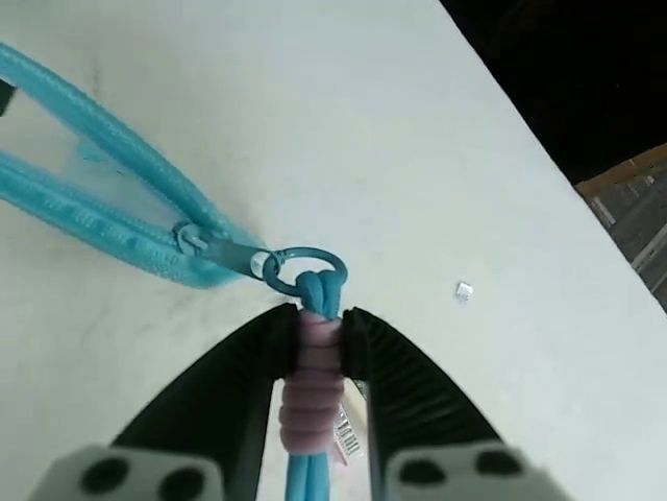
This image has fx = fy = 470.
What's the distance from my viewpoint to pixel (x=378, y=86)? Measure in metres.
0.382 m
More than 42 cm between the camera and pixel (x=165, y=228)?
no
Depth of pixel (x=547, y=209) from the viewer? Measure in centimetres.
40.5 cm
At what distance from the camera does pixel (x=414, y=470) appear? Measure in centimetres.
7.7 cm
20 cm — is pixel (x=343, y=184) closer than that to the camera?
no
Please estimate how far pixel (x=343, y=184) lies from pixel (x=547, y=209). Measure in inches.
7.2 in
